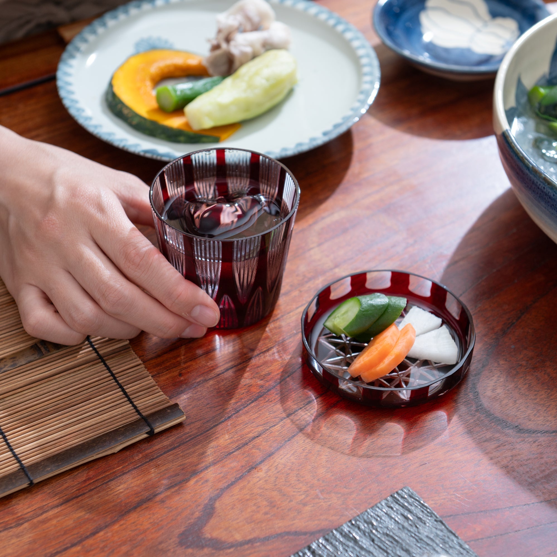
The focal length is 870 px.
### What's the actual width across the slice of kabocha pumpkin near (144, 99)? A rough figure will do. Say it as you would aloud.
three inches

### Can you estimate how wide the red edo kiriko glass cup actually is? A rough figure will do. Say it as you would aloud.
three inches

### Planning a pinch grasp on the red glass lid dish near (410, 370): how wide is it? A rough figure will do. Say it as you would aloud.
four inches

### Seen from the camera, which is farther off, the slice of kabocha pumpkin near (144, 99) or the red edo kiriko glass cup?
the slice of kabocha pumpkin

### Please report the distance between the lens and the red glass lid dish near (410, 370). A rough figure will do. Say it as you would aloud.
eighteen inches

